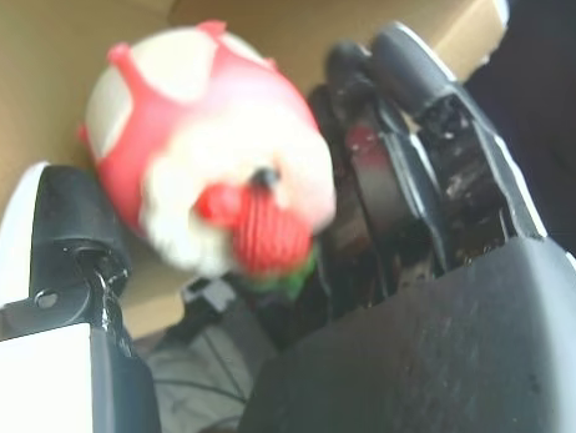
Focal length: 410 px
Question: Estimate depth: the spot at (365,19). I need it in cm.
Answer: 20.7 centimetres

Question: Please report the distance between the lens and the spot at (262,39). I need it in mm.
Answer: 246 millimetres

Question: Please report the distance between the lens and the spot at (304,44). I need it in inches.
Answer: 9.0 inches

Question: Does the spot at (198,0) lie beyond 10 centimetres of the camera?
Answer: Yes

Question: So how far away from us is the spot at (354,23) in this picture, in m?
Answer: 0.211 metres

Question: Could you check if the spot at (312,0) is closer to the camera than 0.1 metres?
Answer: No

